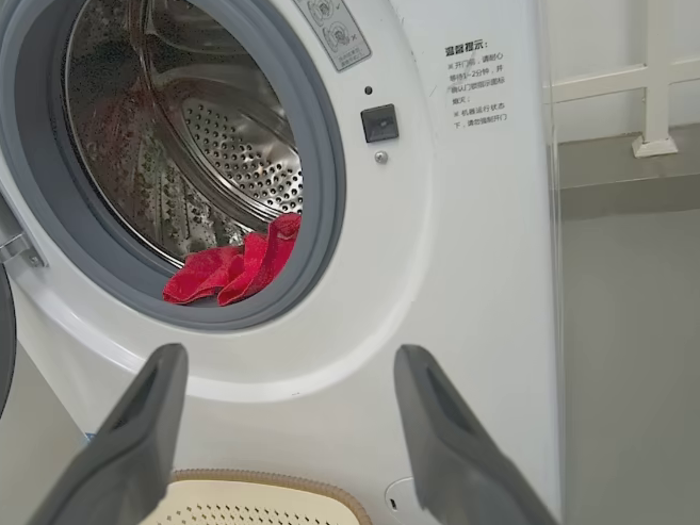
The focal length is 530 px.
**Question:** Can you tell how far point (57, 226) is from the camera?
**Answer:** That's 18.8in.

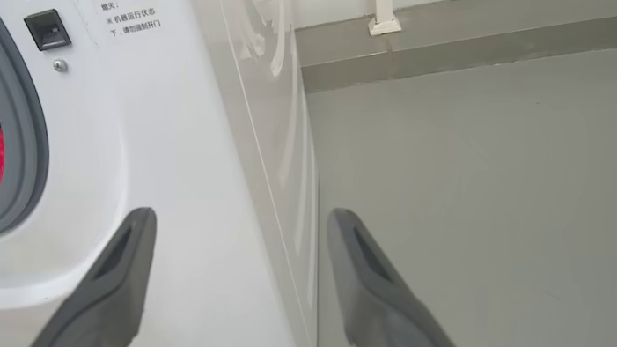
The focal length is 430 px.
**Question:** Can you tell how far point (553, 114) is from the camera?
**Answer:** That's 32.6in.

